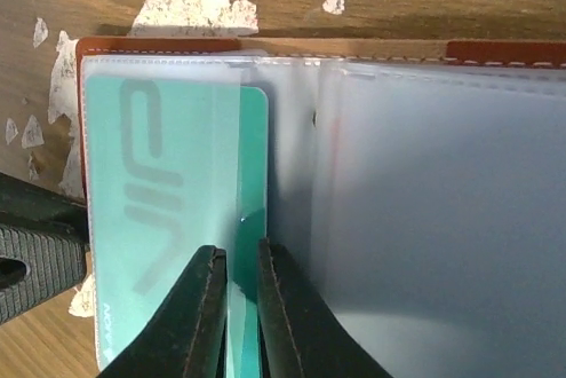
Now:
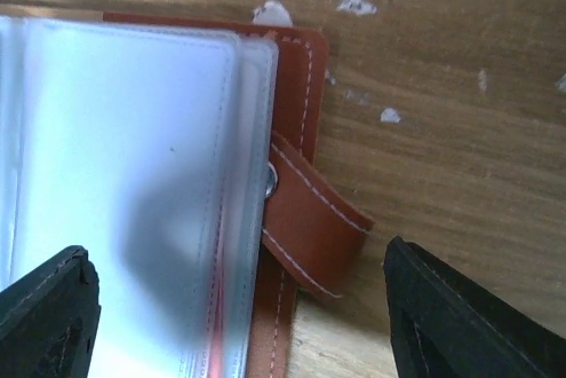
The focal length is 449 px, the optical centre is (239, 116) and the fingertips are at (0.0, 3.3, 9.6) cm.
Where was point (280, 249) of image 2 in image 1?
out of view
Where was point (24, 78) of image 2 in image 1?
[317, 139]
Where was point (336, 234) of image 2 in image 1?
out of view
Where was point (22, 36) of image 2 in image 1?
[308, 83]
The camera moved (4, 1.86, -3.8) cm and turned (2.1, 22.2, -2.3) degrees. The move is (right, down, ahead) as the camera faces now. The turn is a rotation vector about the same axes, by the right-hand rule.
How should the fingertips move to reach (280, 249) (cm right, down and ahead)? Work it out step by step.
In image 1: out of view, so can't triangulate
Depth by eye: about 10.2 cm
Right of the camera = (x - centre x) * depth / focal length = (280 - 239) * 10.2 / 449 = 0.9 cm
Down from the camera = (y - centre y) * depth / focal length = (249 - 116) * 10.2 / 449 = 3.0 cm
Offset = (right, down, depth) - fingertips = (0.9, 3.0, 10.2) - (0.0, 3.3, 9.6) = (0.9, -0.3, 0.6) cm
Between the fingers? maybe
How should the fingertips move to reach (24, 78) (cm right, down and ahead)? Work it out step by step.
In image 1: (317, 139)
Lens distortion: small
Corrected for the turn = (317, 139) rotated by (-2.1, -22.2, 2.3) degrees = (139, 156)
Disparity in x = 139 - 24 = 115 px
Pixels from centre = 139 - 239 = -100 px
Depth = (focal length * move right - pixels from centre * move ahead) / disparity = (449 * 4 - (-100) * (-3.8)) / 115 = (1796 - 380) / 115 = 1416 / 115 = 12.3 cm
Right of the camera = (x - centre x) * depth / focal length = (24 - 239) * 12.3 / 449 = -5.9 cm
Down from the camera = (y - centre y) * depth / focal length = (78 - 116) * 12.3 / 449 = -1.0 cm
Offset = (right, down, depth) - fingertips = (-5.9, -1.0, 12.3) - (0.0, 3.3, 9.6) = (-5.9, -4.3, 2.7) cm
Between the fingers? no
